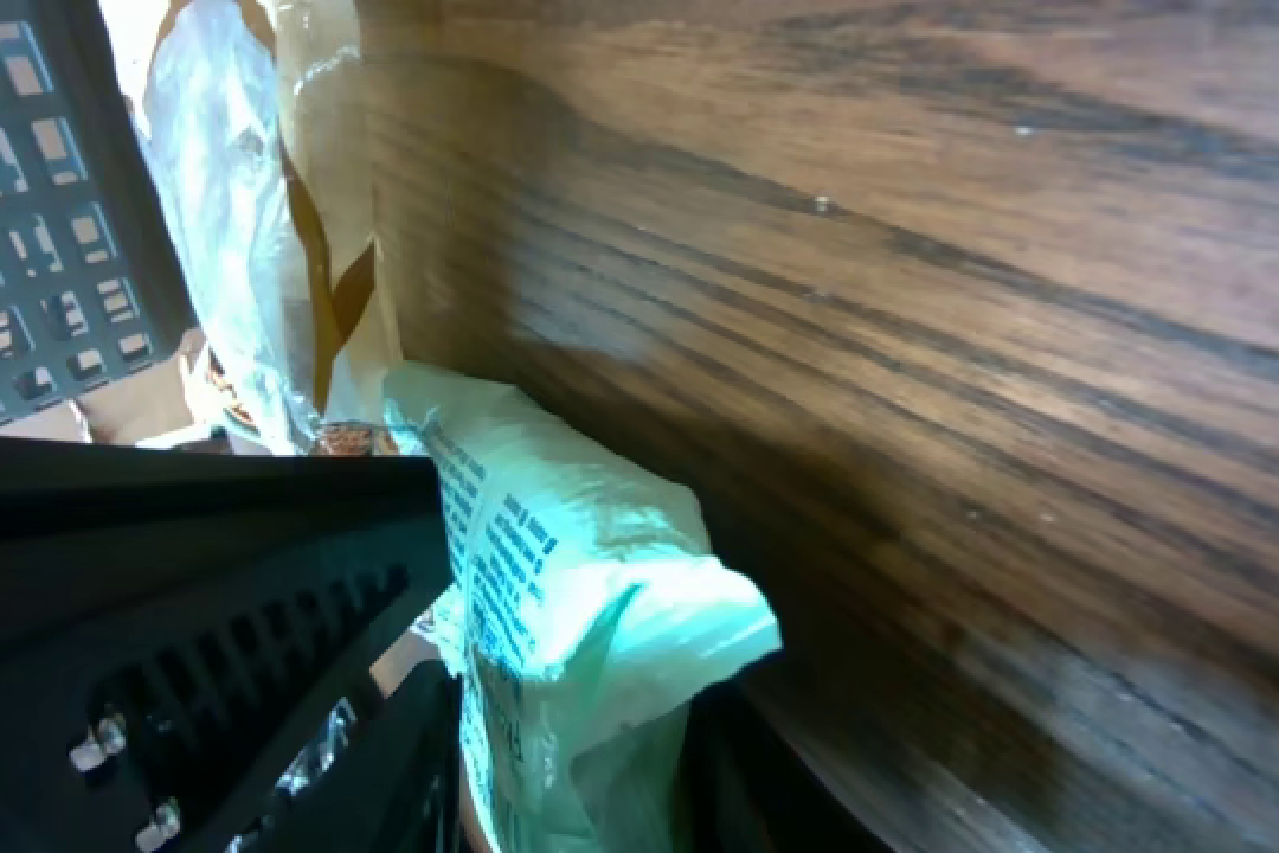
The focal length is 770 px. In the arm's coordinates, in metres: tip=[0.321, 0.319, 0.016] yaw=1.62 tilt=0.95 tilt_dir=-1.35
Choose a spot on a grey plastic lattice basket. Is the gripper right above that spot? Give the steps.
Grey plastic lattice basket: at (10, 273)
Going straight down, the gripper lands at: (588, 705)
Gap right in the picture ≈ -0.365 m
Gap up in the picture ≈ -0.046 m (as if seen from straight overhead; perspective puts the point's pixel above the landing spot)
Picture right, in the arm's axes = (cos(yaw), sin(yaw)) = (cos(1.62), sin(1.62)) = (-0.049, 0.999)
Picture up, in the arm's axes = (-sin(yaw), cos(yaw)) = (-0.999, -0.049)
Move = gap right × picture right + gap up × picture up = -0.365 × (-0.049, 0.999) + (-0.046) × (-0.999, -0.049) = (0.064, -0.362) m
Goal = tip + move = (0.321, 0.319) + (0.064, -0.362) = (0.385, -0.043) m
Length of the move = √(0.064² + (-0.362)²) = 0.368 m
Lined up (within 0.02 m)? 0.368 ≥ 0.02, so no
